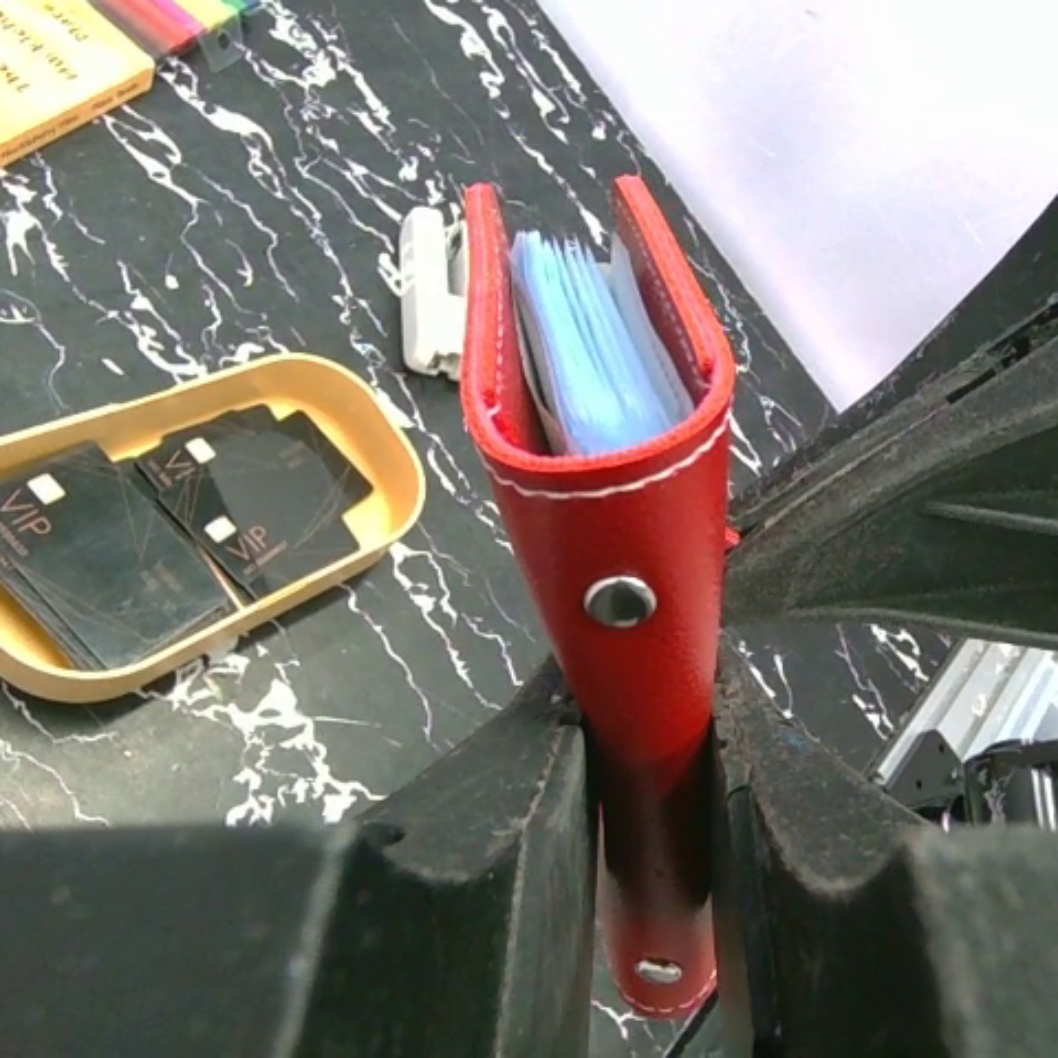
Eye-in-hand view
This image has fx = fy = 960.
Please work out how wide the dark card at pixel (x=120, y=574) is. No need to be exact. 2 inches
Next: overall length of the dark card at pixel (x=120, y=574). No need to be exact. That's around 3 inches.
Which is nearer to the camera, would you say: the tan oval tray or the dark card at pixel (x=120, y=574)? The dark card, it seems.
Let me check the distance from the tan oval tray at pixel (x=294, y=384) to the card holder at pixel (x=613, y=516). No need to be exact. They're about 16 inches apart.
